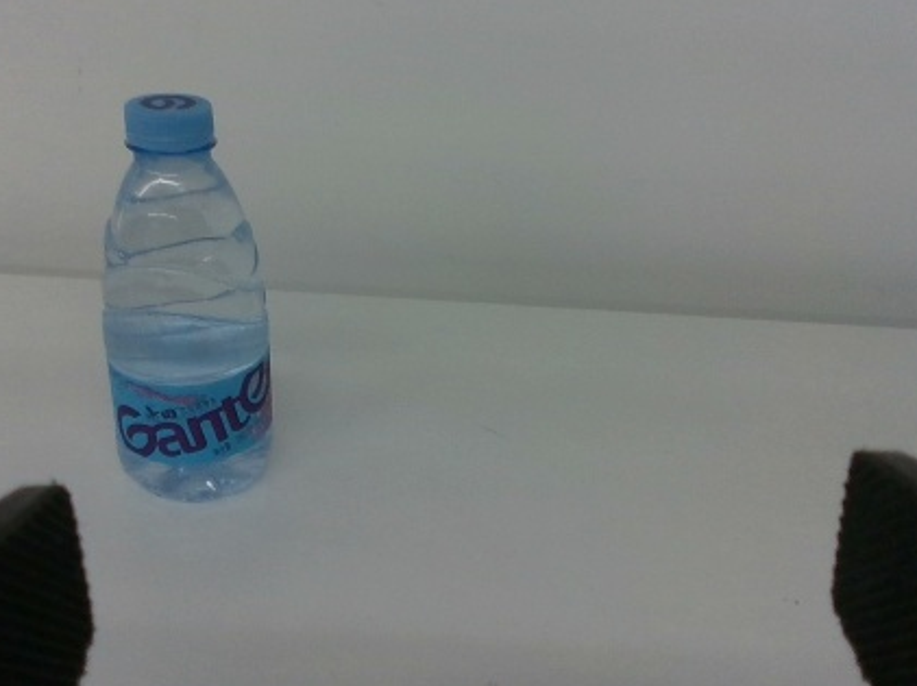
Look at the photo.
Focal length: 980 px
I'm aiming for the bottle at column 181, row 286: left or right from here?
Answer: left
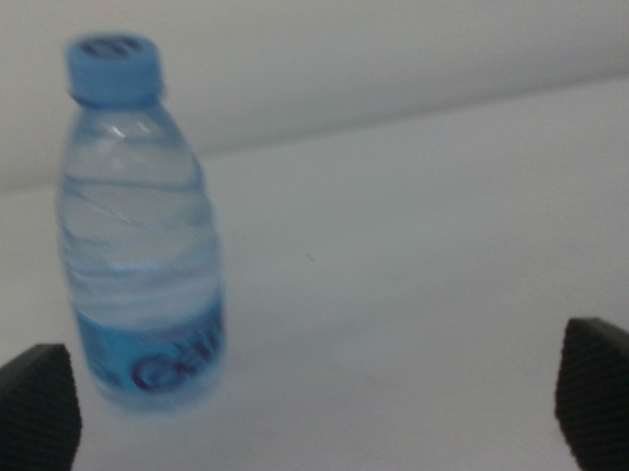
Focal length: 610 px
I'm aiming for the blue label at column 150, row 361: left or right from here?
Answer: left
